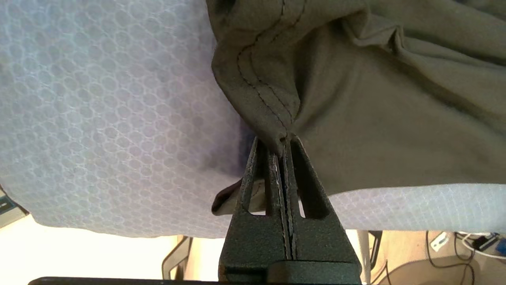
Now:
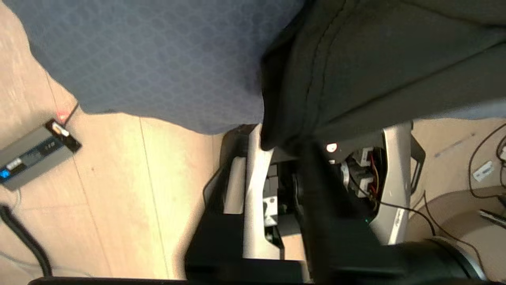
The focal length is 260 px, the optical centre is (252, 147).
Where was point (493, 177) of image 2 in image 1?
[448, 247]
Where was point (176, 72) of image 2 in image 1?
[126, 210]
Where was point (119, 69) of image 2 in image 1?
[73, 205]
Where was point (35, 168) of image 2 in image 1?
out of view
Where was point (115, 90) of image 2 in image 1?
[66, 218]
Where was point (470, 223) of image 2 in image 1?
out of view
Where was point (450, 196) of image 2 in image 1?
[411, 266]
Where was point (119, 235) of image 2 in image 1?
out of view
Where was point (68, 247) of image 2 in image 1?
out of view
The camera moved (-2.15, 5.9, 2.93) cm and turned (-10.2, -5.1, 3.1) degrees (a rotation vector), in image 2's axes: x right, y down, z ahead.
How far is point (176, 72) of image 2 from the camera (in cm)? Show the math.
Match in image 1: (126, 210)
Lens distortion: small
Without the rotation = (126, 210) rotated by (10.2, 5.1, -3.1) degrees = (159, 167)
Shift in y = 167 - 72 = 95 px
Pixels from centre = 167 - 147 = 20 px
Depth = (focal length * move down - pixels from centre * move ahead) / shift = (260 * 5.9 - 20 * 2.93) / 95 = (1534 - 58.6) / 95 = 1475.4 / 95 = 15.5 cm
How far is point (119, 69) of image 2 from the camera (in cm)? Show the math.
Match in image 1: (73, 205)
Lens distortion: small
Without the rotation = (73, 205) rotated by (10.2, 5.1, -3.1) degrees = (111, 164)
Shift in y = 164 - 69 = 95 px
Pixels from centre = 164 - 147 = 17 px
Depth = (focal length * move down - pixels from centre * move ahead) / shift = (260 * 5.9 - 17 * 2.93) / 95 = (1534 - 49.81) / 95 = 1484.19 / 95 = 15.6 cm
